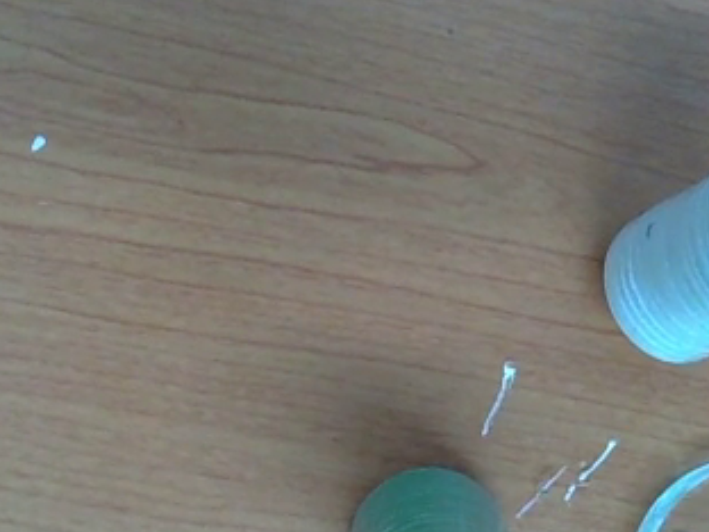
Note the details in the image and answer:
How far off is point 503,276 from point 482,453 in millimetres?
45

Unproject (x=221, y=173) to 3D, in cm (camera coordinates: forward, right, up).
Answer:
(22.1, -3.2, 2.2)

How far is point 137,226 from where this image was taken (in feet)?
0.713

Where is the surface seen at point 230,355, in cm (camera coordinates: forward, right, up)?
(21.6, -3.0, -2.2)

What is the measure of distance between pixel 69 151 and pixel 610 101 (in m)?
0.135

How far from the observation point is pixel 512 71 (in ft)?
0.755

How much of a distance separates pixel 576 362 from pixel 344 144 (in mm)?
79

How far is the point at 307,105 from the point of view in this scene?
0.224m

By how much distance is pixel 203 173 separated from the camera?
220mm

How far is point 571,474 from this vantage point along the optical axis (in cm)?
22.0

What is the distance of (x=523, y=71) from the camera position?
0.755 feet

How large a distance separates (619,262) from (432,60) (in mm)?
68

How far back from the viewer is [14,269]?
0.213 m

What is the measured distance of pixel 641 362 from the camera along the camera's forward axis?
22.5 cm

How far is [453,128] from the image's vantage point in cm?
22.7

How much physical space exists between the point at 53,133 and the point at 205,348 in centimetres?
6.3

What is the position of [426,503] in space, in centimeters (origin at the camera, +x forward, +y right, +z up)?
(18.9, 1.6, -5.2)

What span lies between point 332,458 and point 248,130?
8.3cm
